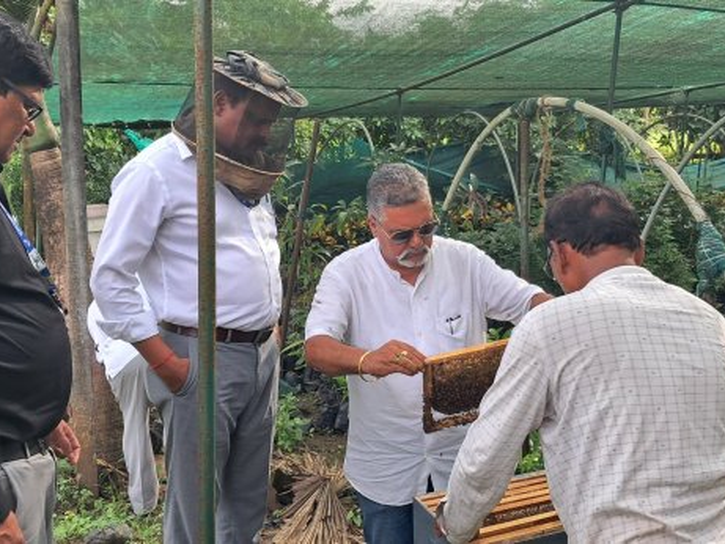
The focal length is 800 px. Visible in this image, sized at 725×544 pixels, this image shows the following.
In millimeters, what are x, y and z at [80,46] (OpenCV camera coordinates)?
(-1537, -1233, 4414)

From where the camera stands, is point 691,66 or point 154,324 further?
point 691,66

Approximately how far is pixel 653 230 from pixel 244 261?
5.06 meters

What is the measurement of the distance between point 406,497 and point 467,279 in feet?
2.58

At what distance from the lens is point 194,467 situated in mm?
2943

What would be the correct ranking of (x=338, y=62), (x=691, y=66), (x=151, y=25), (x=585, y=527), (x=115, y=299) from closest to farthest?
(x=585, y=527), (x=115, y=299), (x=151, y=25), (x=338, y=62), (x=691, y=66)

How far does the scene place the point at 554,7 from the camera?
14.2 feet

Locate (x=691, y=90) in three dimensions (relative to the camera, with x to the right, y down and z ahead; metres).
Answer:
(3.58, -1.98, 8.69)

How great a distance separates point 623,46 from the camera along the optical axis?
565 centimetres

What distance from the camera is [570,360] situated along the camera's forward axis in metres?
1.74

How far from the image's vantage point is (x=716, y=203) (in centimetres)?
942

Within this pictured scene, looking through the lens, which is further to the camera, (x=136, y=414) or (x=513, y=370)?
(x=136, y=414)

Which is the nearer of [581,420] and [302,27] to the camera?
[581,420]

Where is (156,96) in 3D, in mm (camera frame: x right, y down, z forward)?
(-1695, -1444, 6643)

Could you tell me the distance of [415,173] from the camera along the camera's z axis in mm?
2767

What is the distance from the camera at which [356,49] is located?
16.6 feet

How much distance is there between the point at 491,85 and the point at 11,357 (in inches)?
233

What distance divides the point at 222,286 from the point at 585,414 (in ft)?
5.04

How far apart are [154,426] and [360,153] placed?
21.4 ft

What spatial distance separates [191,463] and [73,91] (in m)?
2.06

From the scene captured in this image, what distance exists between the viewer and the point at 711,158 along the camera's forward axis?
16.2 meters

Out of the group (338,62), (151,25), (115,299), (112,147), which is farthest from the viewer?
(112,147)

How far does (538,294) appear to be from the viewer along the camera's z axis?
9.66 ft
